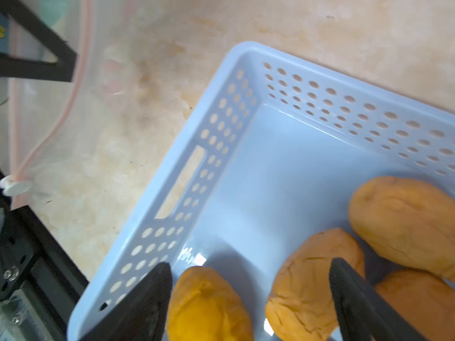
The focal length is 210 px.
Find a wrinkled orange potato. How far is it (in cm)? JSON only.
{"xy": [417, 226], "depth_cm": 14.0}
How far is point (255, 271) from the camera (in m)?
0.203
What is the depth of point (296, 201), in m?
0.211
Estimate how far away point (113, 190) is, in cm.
26.7
